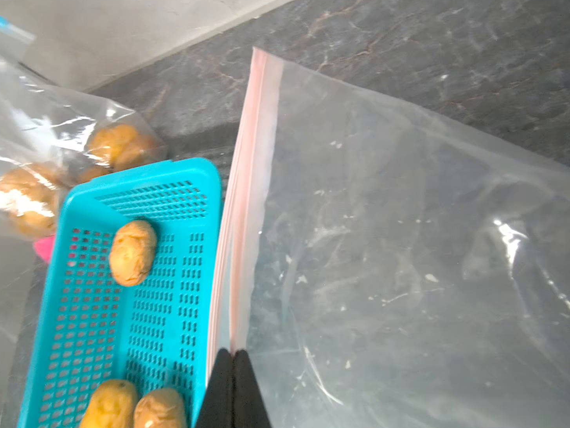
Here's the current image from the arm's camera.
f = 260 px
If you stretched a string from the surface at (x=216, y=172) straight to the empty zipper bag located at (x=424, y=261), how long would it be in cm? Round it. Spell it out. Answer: nineteen centimetres
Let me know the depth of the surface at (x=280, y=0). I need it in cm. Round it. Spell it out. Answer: thirty-nine centimetres
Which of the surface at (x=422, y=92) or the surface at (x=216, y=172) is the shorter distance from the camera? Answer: the surface at (x=216, y=172)
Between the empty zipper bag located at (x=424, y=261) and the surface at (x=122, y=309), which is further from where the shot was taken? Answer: the surface at (x=122, y=309)
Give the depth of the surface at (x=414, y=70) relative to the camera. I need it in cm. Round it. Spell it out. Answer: twenty-nine centimetres
